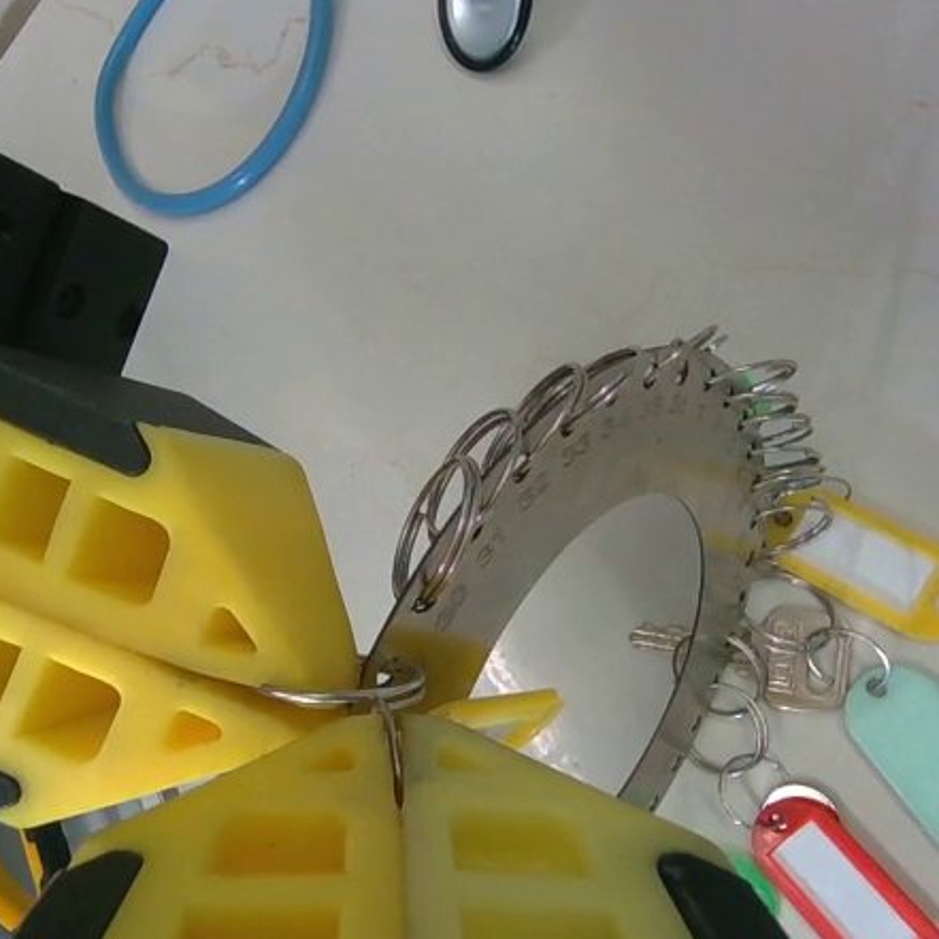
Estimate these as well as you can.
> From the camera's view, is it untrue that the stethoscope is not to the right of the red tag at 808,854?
No
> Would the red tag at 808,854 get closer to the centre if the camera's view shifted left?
No
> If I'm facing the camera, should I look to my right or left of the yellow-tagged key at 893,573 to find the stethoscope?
Right
